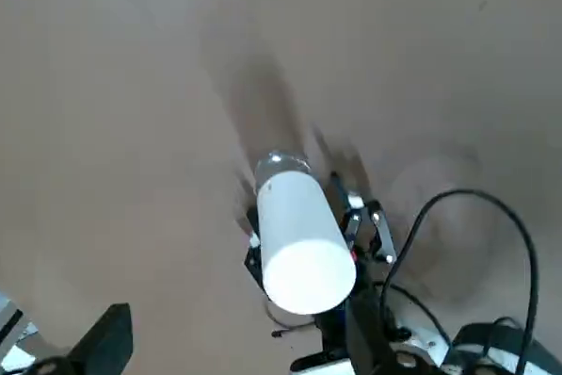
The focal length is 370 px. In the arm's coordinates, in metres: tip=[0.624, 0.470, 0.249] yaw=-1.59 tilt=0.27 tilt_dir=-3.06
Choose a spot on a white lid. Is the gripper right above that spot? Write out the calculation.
White lid: at (303, 245)
Spot straight below the gripper: (246, 143)
Offset right in the image ≈ 0.035 m
Offset up in the image ≈ -0.013 m
Image right, in the arm's axes = (cos(yaw), sin(yaw)) = (cos(-1.59), sin(-1.59)) = (-0.019, -1.000)
Image up, in the arm's axes = (-sin(yaw), cos(yaw)) = (1.000, -0.019)
Move = offset right × image right + offset up × image up = 0.035 × (-0.019, -1.000) + (-0.013) × (1.000, -0.019) = (-0.014, -0.035) m
Target = tip + move = (0.624, 0.470) + (-0.014, -0.035) = (0.610, 0.435) m
Length of the move = √((-0.014)² + (-0.035)²) = 0.038 m
Lined up (within 0.02 m)? 0.038 ≥ 0.02, so no
